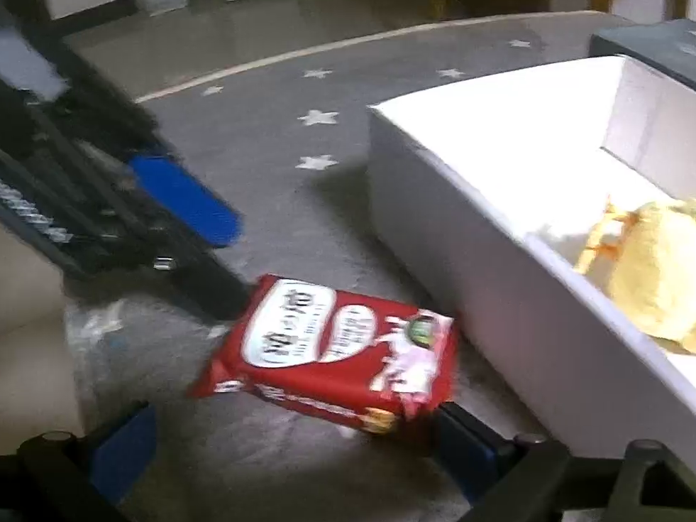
Prompt: if the fingers only open to 100 mm, is the red packet too wide for them? (Y/N)
Response: N.

Prompt: Which horizontal direction in the frame leads the white box at x=495, y=175 to the red packet?
Response: left

Prompt: To be placed on the red packet, does the white box at x=495, y=175 have to go down or up in the frame?
Response: down

Prompt: Would a robot that picked up the white box at x=495, y=175 and carried it to the red packet need to move it farther from the camera or closer to the camera?
Response: closer

